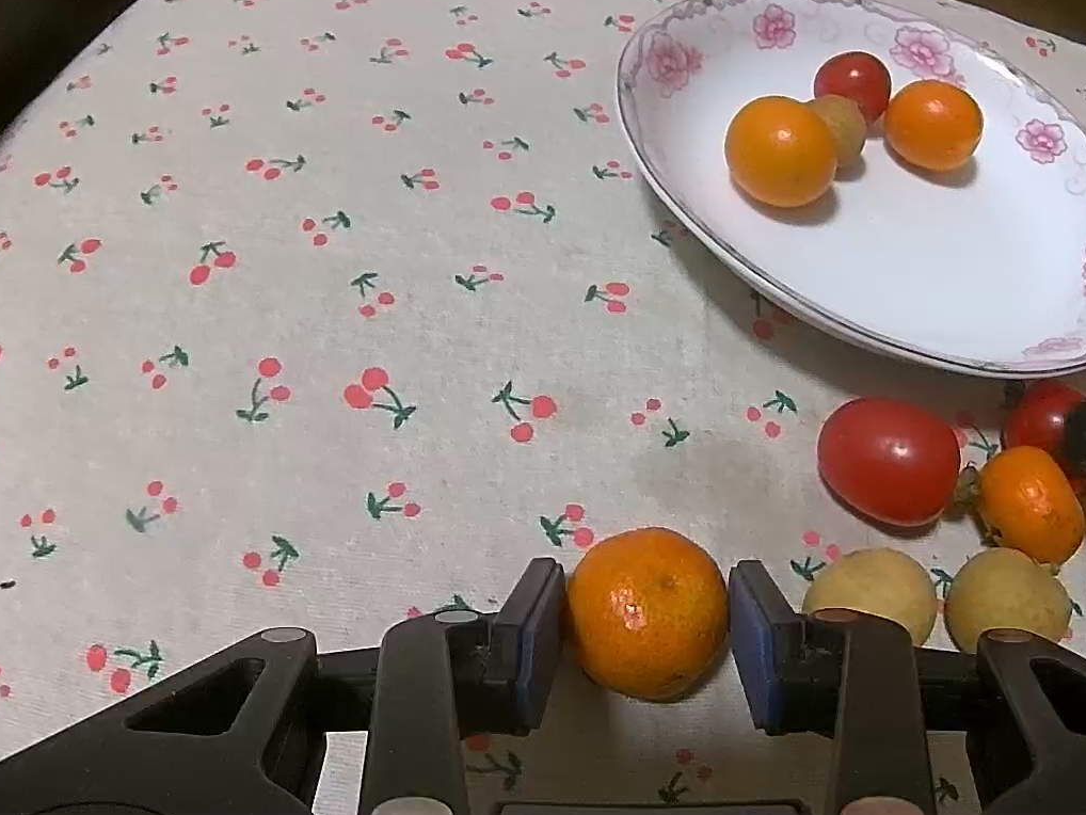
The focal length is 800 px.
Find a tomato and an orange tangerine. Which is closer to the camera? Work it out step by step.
Tomato: pixel (890, 460), depth ≈ 18.3 cm
Orange tangerine: pixel (650, 612), depth ≈ 14.1 cm
Depths: 14.1 < 18.3
Closer to the camera: orange tangerine
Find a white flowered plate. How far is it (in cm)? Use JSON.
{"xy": [964, 308], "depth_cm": 24.0}
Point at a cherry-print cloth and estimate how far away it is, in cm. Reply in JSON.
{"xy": [282, 276], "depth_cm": 20.6}
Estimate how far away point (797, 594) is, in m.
0.186
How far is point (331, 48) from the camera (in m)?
0.269
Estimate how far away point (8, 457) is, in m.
0.158
